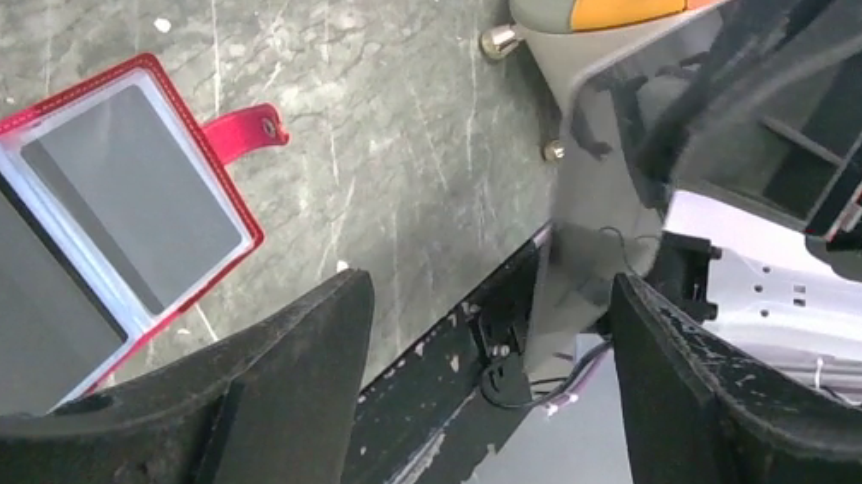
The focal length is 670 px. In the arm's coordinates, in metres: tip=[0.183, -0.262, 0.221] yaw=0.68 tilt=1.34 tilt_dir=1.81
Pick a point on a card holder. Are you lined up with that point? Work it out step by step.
Card holder: at (110, 171)
Going straight down, the gripper lands at: (55, 311)
Offset right in the picture ~ 0.012 m
Offset up in the picture ~ 0.057 m
Picture right, in the arm's axes = (cos(yaw), sin(yaw)) = (cos(0.68), sin(0.68)) = (0.778, 0.629)
Picture up, in the arm's axes = (-sin(yaw), cos(yaw)) = (-0.629, 0.778)
Move = offset right * picture right + offset up * picture up = 0.012 * (0.778, 0.629) + 0.057 * (-0.629, 0.778) = (-0.027, 0.052) m
Target = tip + move = (0.183, -0.262) + (-0.027, 0.052) = (0.156, -0.210) m
Distance to move = sqrt((-0.027)**2 + 0.052**2) = 0.059 m
Lined up (within 0.02 m)? 0.059 >= 0.02, so no
